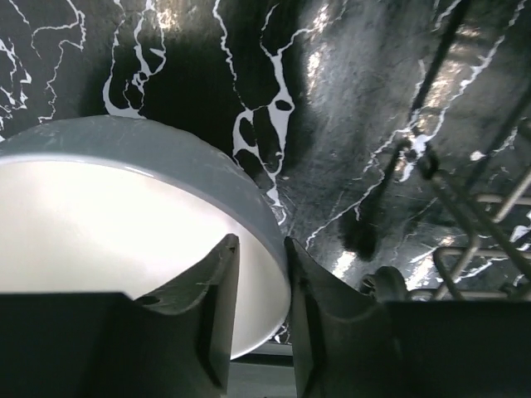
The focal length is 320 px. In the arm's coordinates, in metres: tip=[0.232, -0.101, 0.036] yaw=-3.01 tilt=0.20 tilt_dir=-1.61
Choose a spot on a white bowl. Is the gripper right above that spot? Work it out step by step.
White bowl: pixel (108, 215)
Spot straight below the gripper: (262, 244)
Offset right in the image ≈ -0.074 m
Offset up in the image ≈ 0.006 m
Image right, in the arm's axes = (cos(yaw), sin(yaw)) = (cos(-3.01), sin(-3.01)) = (-0.991, -0.131)
Image up, in the arm's axes = (-sin(yaw), cos(yaw)) = (0.131, -0.991)
Move = offset right * image right + offset up * image up = -0.074 * (-0.991, -0.131) + 0.006 * (0.131, -0.991) = (0.074, 0.004) m
New position = tip + move = (0.232, -0.101) + (0.074, 0.004) = (0.306, -0.097) m
Distance to move = sqrt(0.074^2 + 0.004^2) = 0.074 m
Lined up (within 0.02 m)? 0.074 >= 0.02, so no
